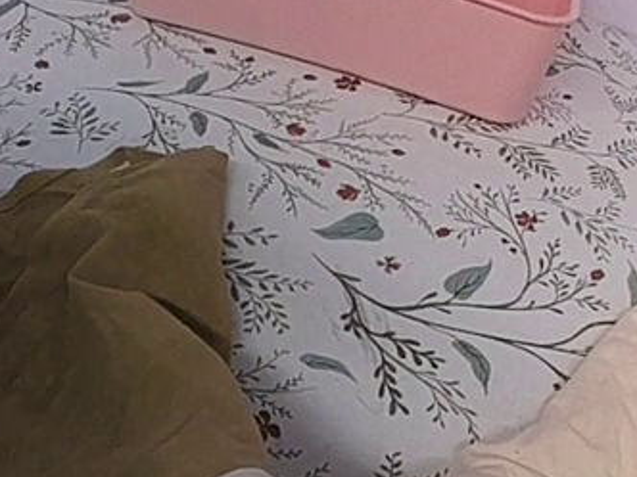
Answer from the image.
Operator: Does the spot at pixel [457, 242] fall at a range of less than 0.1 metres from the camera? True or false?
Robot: False.
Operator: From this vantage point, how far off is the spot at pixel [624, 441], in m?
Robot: About 0.233 metres.
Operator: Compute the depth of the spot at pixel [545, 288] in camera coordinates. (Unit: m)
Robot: About 0.306 metres.
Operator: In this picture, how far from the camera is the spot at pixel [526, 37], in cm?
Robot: About 33.5 centimetres.
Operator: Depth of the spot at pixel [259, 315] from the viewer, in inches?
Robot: About 10.9 inches.
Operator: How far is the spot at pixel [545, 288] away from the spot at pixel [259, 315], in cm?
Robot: About 13.9 centimetres.
